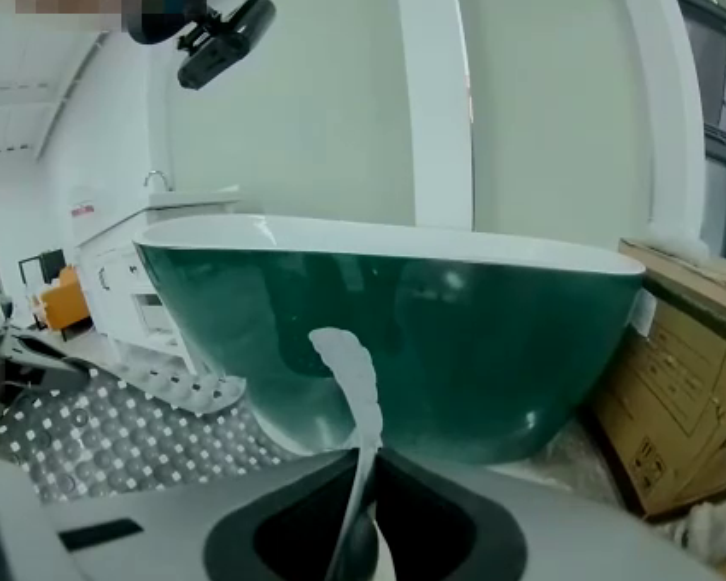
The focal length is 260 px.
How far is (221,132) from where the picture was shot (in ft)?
4.23

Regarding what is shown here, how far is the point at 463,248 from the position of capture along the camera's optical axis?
86.8 cm

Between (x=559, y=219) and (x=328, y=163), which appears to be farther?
(x=328, y=163)

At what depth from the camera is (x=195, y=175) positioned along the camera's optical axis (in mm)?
1429

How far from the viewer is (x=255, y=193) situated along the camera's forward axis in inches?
52.74

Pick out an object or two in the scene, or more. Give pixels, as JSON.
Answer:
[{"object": "bathtub", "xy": [434, 339]}]

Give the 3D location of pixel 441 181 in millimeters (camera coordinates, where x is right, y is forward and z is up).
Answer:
(282, 893, 399)

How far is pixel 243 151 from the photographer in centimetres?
128.4

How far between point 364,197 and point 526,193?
0.70 metres

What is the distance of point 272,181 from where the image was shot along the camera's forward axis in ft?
4.22

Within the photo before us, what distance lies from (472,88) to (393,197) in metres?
0.57

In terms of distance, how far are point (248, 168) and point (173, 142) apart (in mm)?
735

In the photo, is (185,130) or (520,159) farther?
(185,130)

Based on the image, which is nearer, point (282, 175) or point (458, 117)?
point (458, 117)

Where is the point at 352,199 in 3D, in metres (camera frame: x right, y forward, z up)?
(-0.048, 1.185, 0.428)

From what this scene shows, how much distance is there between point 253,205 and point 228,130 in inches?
18.69

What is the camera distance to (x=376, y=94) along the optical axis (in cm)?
100.9

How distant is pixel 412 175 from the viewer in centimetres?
106.8
